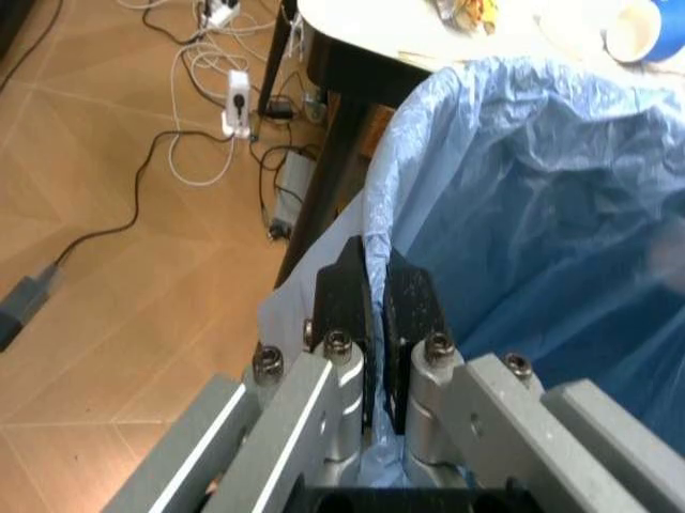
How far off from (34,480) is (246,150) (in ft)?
2.871

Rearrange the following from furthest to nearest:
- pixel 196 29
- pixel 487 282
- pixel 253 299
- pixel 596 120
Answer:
pixel 196 29 → pixel 253 299 → pixel 487 282 → pixel 596 120

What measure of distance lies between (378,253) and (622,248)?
6.59 inches

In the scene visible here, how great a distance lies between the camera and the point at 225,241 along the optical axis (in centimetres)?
103.9

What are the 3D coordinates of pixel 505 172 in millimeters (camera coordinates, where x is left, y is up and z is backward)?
(-85, 33, -179)

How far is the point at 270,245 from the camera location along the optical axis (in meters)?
1.089

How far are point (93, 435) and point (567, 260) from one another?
89.1 cm

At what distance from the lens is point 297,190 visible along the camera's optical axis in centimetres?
116.0

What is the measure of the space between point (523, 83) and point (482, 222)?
0.210 ft

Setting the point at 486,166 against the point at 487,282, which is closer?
the point at 486,166

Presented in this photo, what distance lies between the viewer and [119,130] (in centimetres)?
108.5

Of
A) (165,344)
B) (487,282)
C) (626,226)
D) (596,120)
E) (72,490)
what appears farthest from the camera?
(165,344)

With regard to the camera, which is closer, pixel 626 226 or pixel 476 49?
pixel 626 226

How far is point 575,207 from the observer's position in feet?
0.618

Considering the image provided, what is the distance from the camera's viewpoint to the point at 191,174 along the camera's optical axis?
1104mm

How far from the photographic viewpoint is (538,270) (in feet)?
0.705

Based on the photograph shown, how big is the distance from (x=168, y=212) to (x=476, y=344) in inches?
39.12

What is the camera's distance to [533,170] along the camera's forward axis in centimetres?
17.7

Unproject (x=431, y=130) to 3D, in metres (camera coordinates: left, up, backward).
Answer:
(-0.035, 0.037, -0.134)

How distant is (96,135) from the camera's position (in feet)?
3.440

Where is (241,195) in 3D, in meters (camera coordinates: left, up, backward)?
(0.329, 0.154, -1.134)

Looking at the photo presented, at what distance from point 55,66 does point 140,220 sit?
543 millimetres
